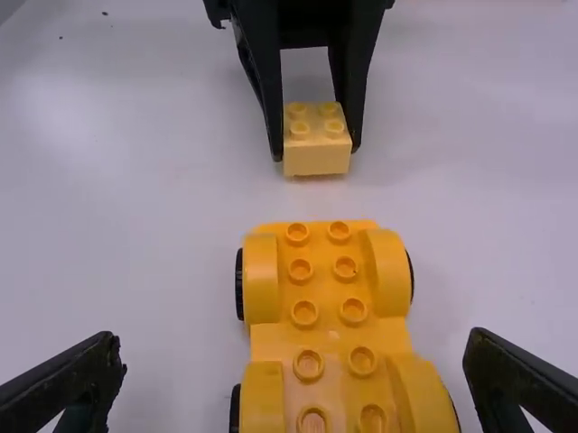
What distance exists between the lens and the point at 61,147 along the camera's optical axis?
0.642ft

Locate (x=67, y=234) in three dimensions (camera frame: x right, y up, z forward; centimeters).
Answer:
(-10.1, -0.6, 16.0)

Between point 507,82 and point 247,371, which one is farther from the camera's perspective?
point 507,82

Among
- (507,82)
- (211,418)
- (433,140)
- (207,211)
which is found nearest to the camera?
(211,418)

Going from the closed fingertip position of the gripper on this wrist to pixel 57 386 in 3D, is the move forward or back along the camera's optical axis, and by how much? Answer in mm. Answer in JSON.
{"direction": "back", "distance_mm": 24}

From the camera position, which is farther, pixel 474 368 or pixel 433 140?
pixel 433 140

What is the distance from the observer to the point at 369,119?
8.47 inches

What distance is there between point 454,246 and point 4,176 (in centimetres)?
22.5

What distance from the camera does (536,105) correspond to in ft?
0.746

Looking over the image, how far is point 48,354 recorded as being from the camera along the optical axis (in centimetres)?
12.7

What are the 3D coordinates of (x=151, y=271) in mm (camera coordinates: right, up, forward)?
(-59, -21, 149)

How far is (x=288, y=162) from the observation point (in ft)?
0.556

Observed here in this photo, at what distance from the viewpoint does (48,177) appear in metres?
0.182

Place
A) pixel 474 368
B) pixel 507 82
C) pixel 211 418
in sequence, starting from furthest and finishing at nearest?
pixel 507 82 → pixel 211 418 → pixel 474 368

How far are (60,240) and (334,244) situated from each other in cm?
12.3

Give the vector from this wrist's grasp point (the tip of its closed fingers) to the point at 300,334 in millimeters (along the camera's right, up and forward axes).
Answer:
(3, -1, 18)

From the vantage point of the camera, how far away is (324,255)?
0.429ft

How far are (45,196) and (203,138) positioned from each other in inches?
3.33

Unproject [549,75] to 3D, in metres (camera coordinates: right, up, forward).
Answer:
(0.185, 0.104, 0.250)

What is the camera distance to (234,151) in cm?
19.6

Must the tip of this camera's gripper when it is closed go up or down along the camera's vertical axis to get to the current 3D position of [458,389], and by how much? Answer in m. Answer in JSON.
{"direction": "down", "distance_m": 0.024}

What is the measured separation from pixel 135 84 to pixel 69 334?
0.559ft

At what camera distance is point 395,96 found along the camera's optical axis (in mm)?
230

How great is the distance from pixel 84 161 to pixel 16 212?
4.0 cm

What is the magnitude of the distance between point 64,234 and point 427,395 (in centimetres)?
15.9

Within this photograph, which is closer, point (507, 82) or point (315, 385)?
point (315, 385)

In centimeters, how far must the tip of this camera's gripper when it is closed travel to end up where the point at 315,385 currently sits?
1.6
